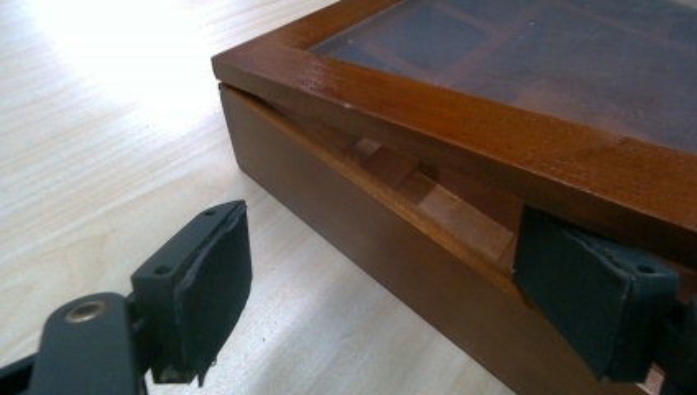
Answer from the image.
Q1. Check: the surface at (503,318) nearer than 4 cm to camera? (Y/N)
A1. N

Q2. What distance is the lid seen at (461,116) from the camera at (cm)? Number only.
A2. 8.5

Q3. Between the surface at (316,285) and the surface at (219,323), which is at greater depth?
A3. surface at (316,285)

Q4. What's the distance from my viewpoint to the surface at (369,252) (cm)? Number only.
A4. 14.2

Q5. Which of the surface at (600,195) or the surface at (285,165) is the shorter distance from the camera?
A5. surface at (600,195)

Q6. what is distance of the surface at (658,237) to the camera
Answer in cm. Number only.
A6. 6.1

